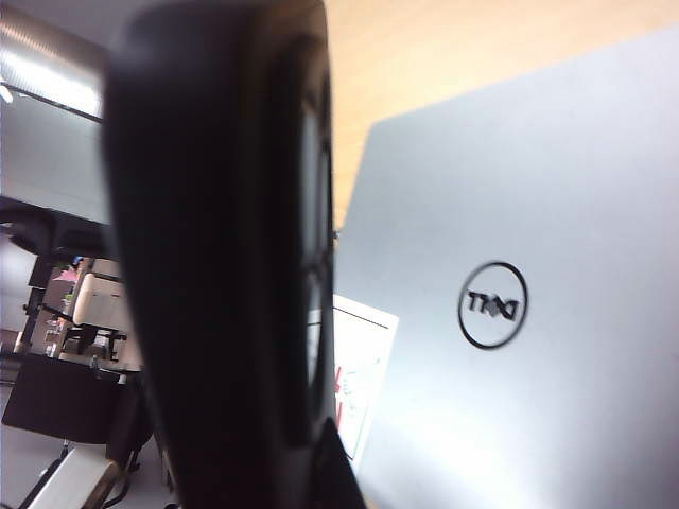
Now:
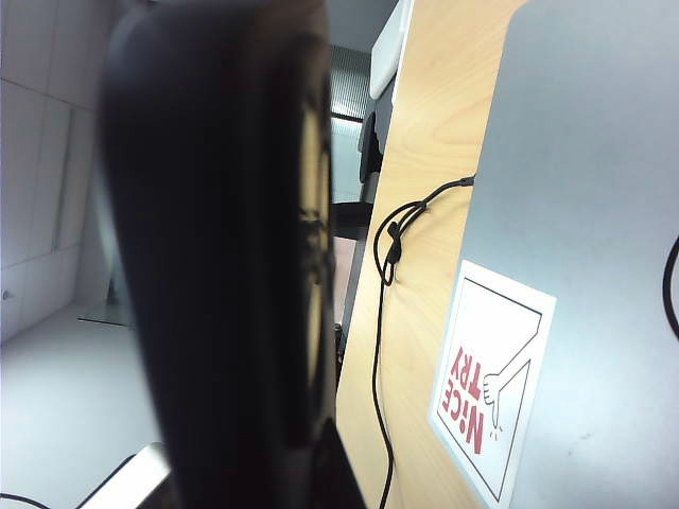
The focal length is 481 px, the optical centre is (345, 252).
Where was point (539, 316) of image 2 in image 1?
[386, 330]
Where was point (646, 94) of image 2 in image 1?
[455, 202]
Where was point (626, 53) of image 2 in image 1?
[446, 175]
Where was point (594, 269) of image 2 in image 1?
[422, 300]
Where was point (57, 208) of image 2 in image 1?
out of view
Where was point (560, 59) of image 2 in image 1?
[407, 167]
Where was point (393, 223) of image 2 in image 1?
hidden
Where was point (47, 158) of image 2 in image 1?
out of view
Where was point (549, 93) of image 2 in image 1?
[398, 186]
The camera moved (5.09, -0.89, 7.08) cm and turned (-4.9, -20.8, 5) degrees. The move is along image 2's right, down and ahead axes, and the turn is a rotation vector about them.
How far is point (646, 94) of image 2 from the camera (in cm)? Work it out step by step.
Match in image 1: (455, 202)
Lens distortion: small
With the camera's turn undone = (455, 202) rotated by (4.9, 20.8, -5) degrees = (661, 127)
Disparity in y = 127 − 94 = 33 px
Pixels from centre = 127 − 252 = -125 px
Depth = (focal length × move down − pixels from centre × move ahead) / disparity = (481 × (-0.89) − (-125) × 7.08) / 33 = (-428.09 − (-885)) / 33 = 456.91 / 33 = 13.8 cm
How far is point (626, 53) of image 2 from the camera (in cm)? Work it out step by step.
Match in image 1: (446, 175)
Lens distortion: small
With the camera's turn undone = (446, 175) rotated by (4.9, 20.8, -5) degrees = (647, 97)
Disparity in y = 97 − 53 = 44 px
Pixels from centre = 97 − 252 = -155 px
Depth = (focal length × move down − pixels from centre × move ahead) / disparity = (481 × (-0.89) − (-155) × 7.08) / 44 = (-428.09 − (-1097.4)) / 44 = 669.31 / 44 = 15.2 cm
